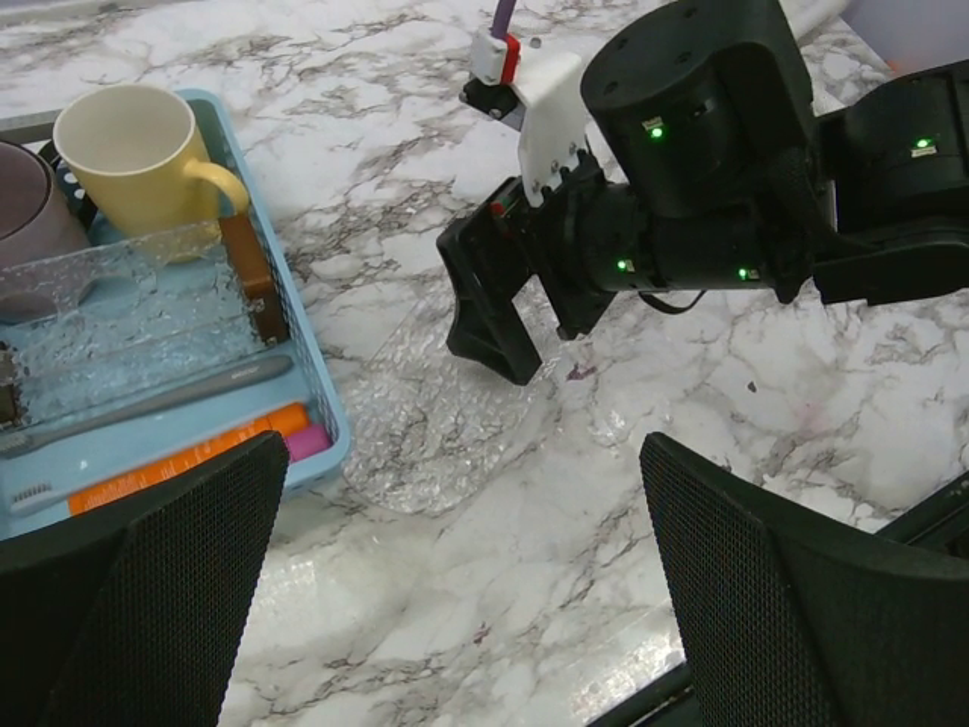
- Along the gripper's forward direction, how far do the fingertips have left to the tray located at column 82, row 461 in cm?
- 11.6 cm
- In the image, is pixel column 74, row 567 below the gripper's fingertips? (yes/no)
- yes
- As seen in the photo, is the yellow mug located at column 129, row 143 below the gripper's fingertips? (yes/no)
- no
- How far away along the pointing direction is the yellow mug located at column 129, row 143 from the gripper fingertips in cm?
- 28.3 cm
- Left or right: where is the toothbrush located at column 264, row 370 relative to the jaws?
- left
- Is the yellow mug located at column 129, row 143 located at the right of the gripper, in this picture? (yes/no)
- no
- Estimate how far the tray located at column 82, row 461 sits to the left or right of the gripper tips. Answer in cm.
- 25.5 cm left
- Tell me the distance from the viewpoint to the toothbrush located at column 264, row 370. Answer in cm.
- 41.9 cm
